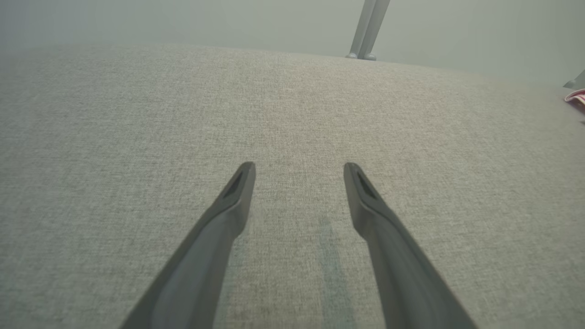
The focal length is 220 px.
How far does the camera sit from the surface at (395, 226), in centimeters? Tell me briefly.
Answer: The surface at (395, 226) sits 7.4 cm from the camera.
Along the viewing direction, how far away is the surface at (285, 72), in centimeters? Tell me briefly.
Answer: Measured from the camera, the surface at (285, 72) is 23.2 cm away.
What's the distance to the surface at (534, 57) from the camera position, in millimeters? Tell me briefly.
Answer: The z-distance from the camera to the surface at (534, 57) is 646 mm.
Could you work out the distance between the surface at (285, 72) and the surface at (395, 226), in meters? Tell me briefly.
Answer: The surface at (395, 226) lies at a distance from the surface at (285, 72) of about 0.197 m.
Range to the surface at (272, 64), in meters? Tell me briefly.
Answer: From the viewpoint of this photo, the surface at (272, 64) is 0.240 m away.
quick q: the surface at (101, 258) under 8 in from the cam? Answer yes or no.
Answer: Yes
